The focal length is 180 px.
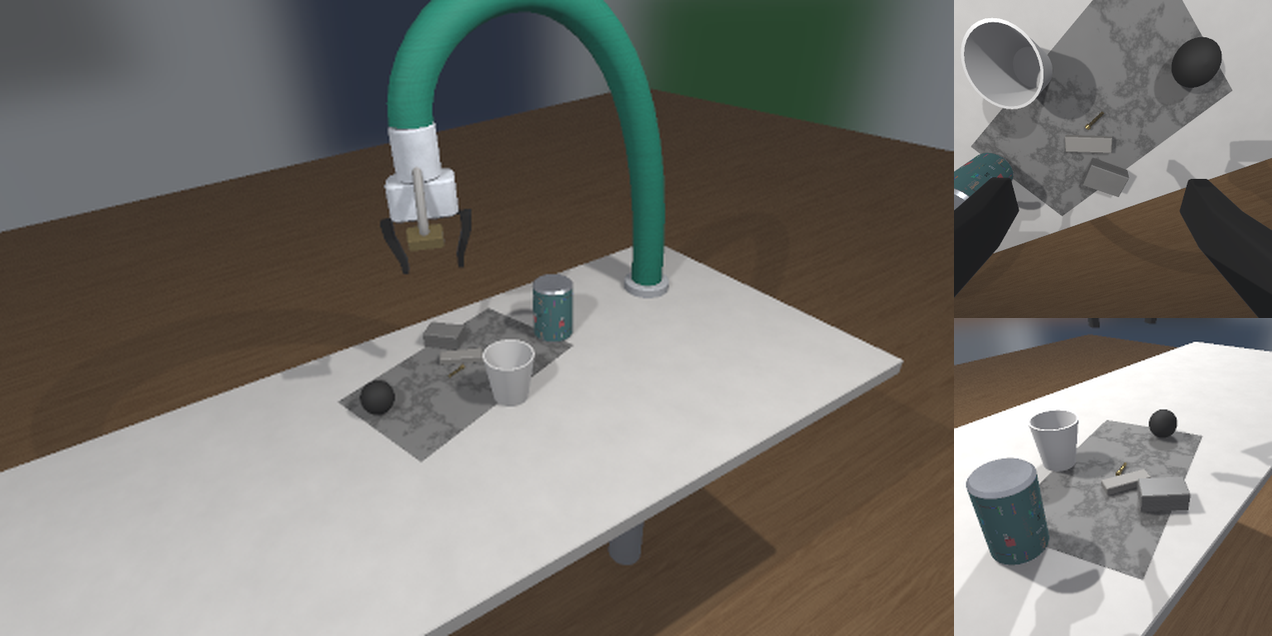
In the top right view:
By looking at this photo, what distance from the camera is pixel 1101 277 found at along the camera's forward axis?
6.389 feet

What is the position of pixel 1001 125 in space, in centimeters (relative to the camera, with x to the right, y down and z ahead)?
(-18.6, -5.5, 28.9)

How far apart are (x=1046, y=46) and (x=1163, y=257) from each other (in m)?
2.039

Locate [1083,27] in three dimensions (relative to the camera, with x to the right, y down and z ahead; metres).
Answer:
(-0.040, -0.173, 0.237)

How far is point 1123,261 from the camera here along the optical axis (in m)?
1.838

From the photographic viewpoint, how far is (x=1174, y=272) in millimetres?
1938

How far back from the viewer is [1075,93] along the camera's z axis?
0.894ft

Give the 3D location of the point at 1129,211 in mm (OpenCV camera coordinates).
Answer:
(138, 447, 1545)

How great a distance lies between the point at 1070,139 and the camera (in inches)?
11.47

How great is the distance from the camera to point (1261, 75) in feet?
0.906

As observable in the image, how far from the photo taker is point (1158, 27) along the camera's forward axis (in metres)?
0.242

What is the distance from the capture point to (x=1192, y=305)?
2240mm

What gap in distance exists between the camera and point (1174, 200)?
150.9 centimetres

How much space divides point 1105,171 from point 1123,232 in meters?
1.501

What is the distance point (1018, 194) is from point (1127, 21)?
34.6cm
